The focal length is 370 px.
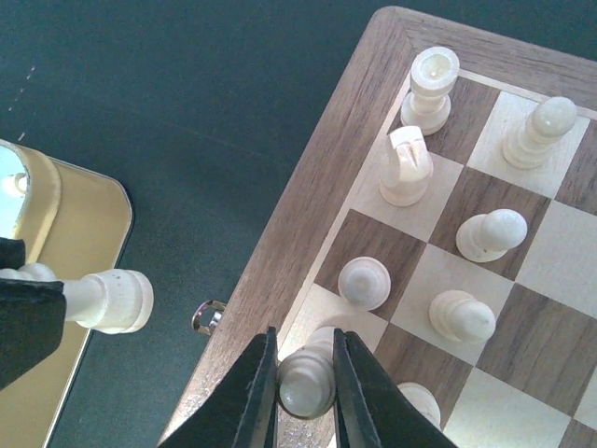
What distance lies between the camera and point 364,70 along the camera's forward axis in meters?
0.14

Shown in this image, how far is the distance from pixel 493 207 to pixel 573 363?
53mm

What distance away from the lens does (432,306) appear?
0.398 feet

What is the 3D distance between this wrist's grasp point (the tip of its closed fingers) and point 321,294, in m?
0.04

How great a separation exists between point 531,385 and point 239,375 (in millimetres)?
99

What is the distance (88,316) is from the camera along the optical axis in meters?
0.09

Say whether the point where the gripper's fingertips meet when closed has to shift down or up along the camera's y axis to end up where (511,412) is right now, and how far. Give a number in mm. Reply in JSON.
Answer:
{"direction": "down", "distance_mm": 25}

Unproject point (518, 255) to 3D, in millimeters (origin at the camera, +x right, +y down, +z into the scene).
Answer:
(74, 10, 120)

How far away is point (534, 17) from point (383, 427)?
7.12 inches

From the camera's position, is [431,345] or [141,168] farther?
[141,168]

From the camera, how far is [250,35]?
0.602 ft

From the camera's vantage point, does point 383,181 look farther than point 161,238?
No

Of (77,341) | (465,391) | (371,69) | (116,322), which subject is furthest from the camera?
(77,341)

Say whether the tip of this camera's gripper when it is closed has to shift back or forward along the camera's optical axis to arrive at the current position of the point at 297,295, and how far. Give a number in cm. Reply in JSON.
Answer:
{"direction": "forward", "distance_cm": 3.8}

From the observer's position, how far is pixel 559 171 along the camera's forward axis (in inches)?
4.76

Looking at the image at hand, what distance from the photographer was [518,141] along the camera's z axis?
0.382 feet

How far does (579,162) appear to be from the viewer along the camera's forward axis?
120 millimetres

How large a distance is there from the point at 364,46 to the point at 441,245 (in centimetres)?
8.3

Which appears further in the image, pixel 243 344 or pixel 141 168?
pixel 141 168

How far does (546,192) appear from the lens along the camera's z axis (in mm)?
121

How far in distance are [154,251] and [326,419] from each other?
108 millimetres

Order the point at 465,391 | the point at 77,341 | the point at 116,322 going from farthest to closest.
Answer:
the point at 77,341, the point at 465,391, the point at 116,322

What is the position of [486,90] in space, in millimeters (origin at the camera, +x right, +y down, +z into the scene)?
(69, -49, 130)

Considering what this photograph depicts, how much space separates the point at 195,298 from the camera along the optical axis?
16.8 cm

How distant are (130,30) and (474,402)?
23.8 cm

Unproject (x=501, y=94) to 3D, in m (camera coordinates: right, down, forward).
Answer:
(0.074, -0.047, 0.129)

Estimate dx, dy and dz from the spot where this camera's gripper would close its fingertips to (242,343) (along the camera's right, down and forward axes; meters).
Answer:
(-0.022, 0.011, 0.040)
